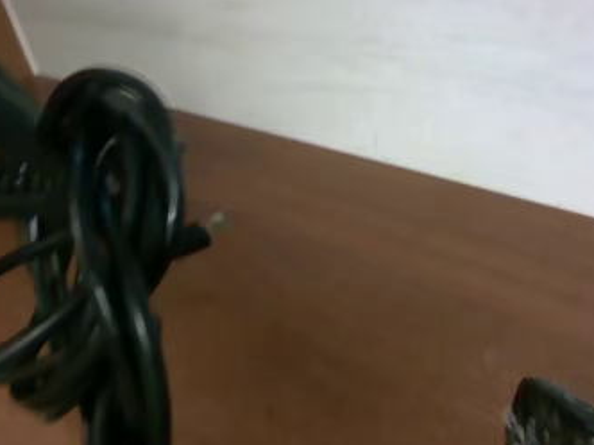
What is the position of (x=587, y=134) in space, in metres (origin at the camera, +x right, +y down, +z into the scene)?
(0.250, -0.077, 0.531)

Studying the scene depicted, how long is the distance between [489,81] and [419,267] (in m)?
0.183

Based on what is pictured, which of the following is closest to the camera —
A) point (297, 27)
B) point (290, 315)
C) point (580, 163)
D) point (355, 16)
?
point (290, 315)

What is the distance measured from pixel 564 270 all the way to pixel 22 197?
1.537ft

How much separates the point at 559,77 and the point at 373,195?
20.8 centimetres

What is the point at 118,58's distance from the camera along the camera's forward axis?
0.858 metres

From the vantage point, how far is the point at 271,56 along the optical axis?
0.684 m

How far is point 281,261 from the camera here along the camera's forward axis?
569 millimetres

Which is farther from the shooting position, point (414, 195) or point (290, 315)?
point (414, 195)

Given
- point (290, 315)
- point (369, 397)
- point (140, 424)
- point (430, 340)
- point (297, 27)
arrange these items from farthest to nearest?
1. point (297, 27)
2. point (290, 315)
3. point (430, 340)
4. point (369, 397)
5. point (140, 424)

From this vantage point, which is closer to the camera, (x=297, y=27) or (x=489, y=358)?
(x=489, y=358)

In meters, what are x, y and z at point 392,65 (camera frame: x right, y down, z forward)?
(0.095, -0.160, 0.599)

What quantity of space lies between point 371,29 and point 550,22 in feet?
0.542

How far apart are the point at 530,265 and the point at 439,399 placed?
0.166 meters

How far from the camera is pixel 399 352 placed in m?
0.474

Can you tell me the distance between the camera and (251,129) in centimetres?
77.7

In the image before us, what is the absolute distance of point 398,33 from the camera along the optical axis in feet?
1.885

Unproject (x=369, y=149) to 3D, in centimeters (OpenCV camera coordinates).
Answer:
(8.1, -8.5, 68.0)

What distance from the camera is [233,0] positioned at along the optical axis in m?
0.667

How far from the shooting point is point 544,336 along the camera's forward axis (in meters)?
0.474

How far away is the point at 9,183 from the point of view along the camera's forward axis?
0.190m

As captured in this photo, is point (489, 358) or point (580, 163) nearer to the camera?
point (489, 358)

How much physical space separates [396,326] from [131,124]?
37.5 centimetres
